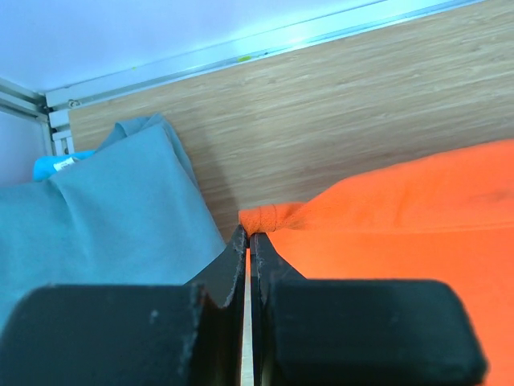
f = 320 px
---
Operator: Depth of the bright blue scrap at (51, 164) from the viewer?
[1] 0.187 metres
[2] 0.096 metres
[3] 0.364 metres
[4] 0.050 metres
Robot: [3] 0.364 metres
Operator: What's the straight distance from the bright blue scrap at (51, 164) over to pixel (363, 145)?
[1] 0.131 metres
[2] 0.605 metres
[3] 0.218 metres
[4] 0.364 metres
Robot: [4] 0.364 metres
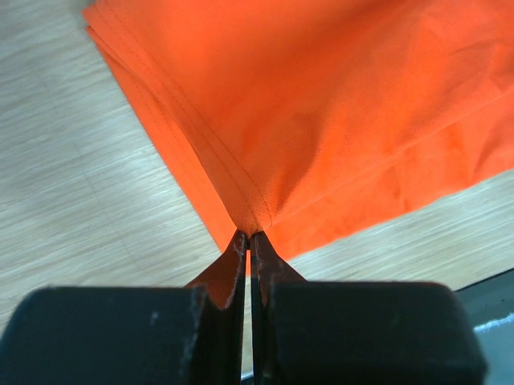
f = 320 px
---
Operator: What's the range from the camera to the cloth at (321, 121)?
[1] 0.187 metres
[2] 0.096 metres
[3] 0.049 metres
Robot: [1] 0.187 metres
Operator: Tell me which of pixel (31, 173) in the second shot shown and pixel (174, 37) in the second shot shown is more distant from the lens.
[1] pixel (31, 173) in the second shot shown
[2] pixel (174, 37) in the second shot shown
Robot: [1] pixel (31, 173) in the second shot shown
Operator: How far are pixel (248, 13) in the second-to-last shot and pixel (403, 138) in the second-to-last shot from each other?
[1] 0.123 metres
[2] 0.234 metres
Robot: [2] 0.234 metres
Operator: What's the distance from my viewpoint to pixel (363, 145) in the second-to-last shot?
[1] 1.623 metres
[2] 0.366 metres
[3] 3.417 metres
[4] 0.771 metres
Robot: [2] 0.366 metres
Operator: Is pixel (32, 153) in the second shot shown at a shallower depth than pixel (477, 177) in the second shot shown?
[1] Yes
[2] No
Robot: [1] Yes
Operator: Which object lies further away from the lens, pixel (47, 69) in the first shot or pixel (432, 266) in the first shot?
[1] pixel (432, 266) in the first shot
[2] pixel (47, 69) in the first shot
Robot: [2] pixel (47, 69) in the first shot
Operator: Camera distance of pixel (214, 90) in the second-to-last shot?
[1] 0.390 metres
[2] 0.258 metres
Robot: [1] 0.390 metres
